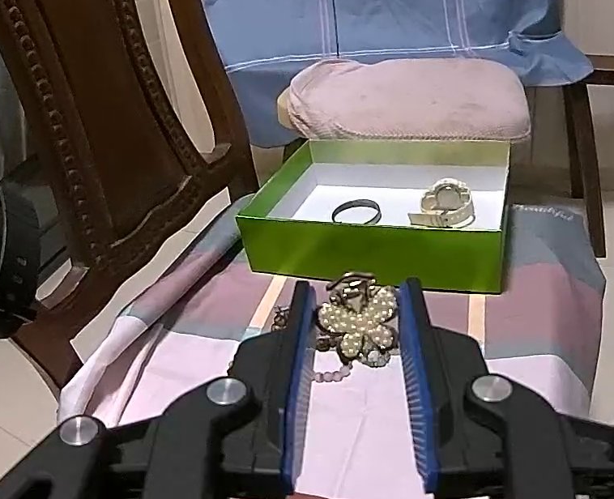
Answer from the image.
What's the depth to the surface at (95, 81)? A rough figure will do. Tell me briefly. About 432mm from the camera.
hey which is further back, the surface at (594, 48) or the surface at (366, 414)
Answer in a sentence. The surface at (594, 48) is farther.
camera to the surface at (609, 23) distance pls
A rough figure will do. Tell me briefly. Depth: 1012mm.
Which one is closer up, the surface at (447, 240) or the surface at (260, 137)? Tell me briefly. The surface at (447, 240), by the look of it.
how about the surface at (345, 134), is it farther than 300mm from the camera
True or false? True
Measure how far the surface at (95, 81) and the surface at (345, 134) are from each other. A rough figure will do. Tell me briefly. Roughly 365mm in a straight line.
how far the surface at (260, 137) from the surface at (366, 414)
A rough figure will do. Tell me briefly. approx 992mm
